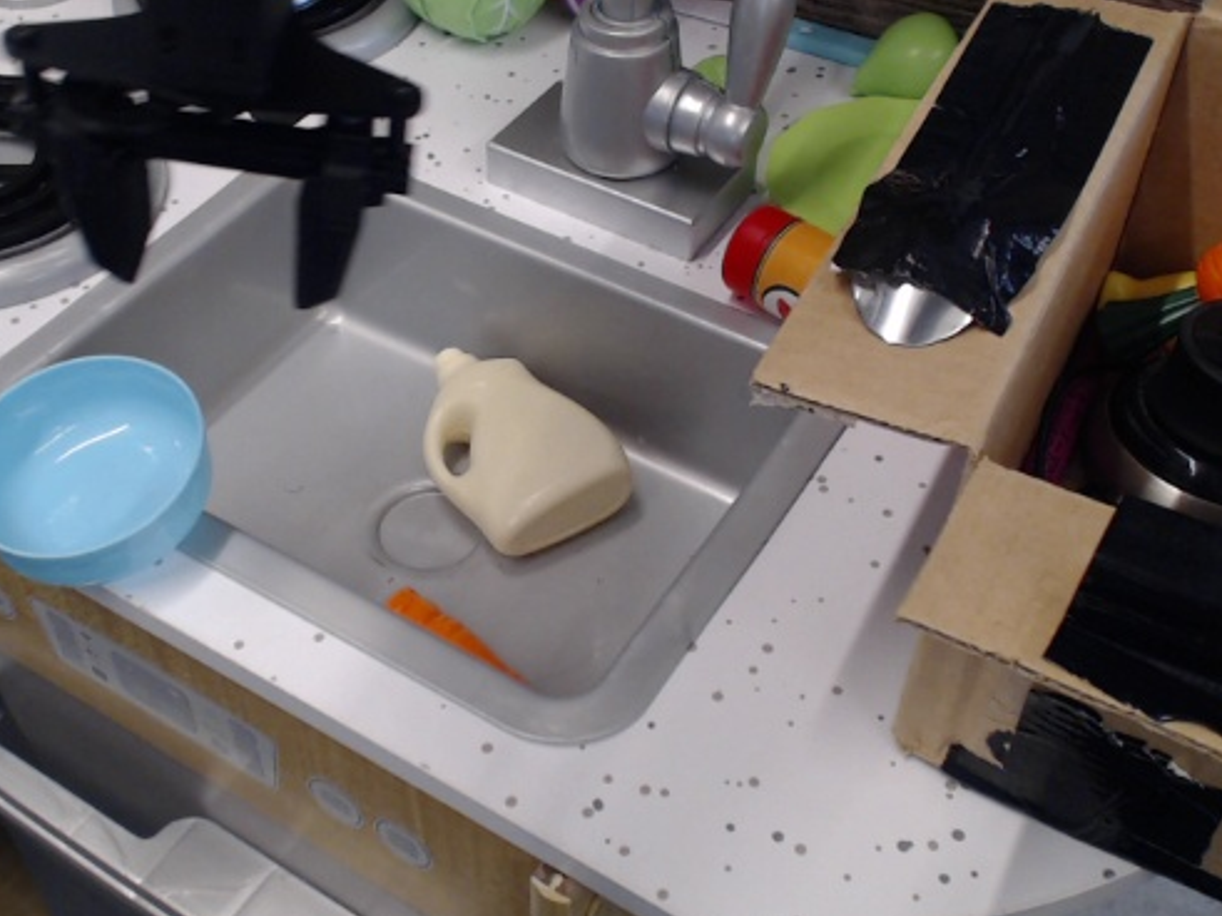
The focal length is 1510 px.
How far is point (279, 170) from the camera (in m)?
0.394
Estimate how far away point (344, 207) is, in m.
0.389
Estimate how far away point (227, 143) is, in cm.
38.8
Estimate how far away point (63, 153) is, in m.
0.382
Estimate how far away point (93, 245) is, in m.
0.406
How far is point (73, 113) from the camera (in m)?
0.379
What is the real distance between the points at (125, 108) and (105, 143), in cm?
1.5
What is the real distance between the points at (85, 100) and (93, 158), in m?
0.014
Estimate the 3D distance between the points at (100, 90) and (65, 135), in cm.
1.5
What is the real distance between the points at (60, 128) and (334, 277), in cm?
7.8
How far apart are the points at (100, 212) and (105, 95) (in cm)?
3.0
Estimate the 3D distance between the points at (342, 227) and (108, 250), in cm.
6.6
